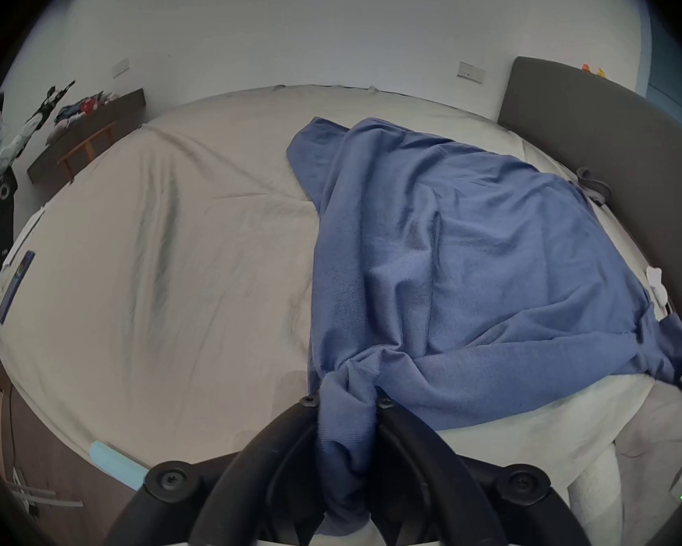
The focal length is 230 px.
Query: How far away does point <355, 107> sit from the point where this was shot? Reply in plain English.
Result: About 549 mm.
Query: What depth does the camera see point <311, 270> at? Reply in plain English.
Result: About 156 mm.
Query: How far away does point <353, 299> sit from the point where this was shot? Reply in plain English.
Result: It's roughly 137 mm from the lens.
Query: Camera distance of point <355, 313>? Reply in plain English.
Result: Its depth is about 133 mm.
